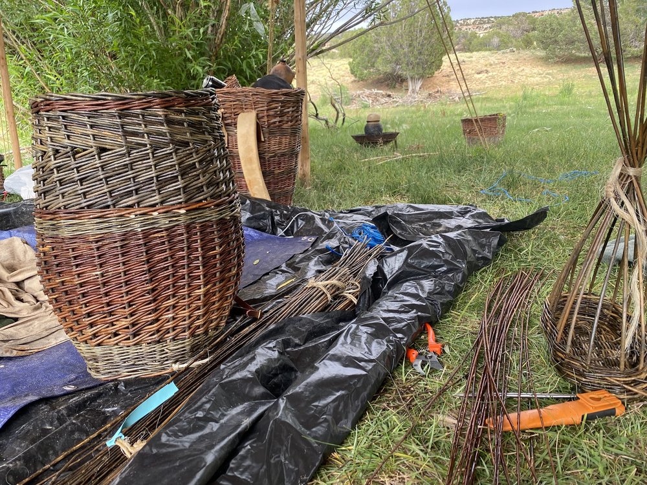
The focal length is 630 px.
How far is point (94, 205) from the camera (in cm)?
125.7
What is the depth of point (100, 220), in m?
1.251
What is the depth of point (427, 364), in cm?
142.9
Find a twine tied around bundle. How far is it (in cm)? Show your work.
Pixel: (325, 287)
Edges: (305, 285), (345, 288)
Apparent span = √((345 − 305)² + (288 − 285)²) = 40 px
Physical span ≈ 10.8 cm
Distance = focal length × physical span ÷ apparent span = 630 × 10.8 ÷ 40 = 170.1 cm
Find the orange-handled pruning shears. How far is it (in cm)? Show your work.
Pixel: (426, 354)
Edges: (418, 372), (433, 328)
Apparent span = √((433 − 418)² + (372 − 328)²) = 46 px
Physical span ≈ 10.6 cm
Distance = focal length × physical span ÷ apparent span = 630 × 10.6 ÷ 46 = 145.2 cm
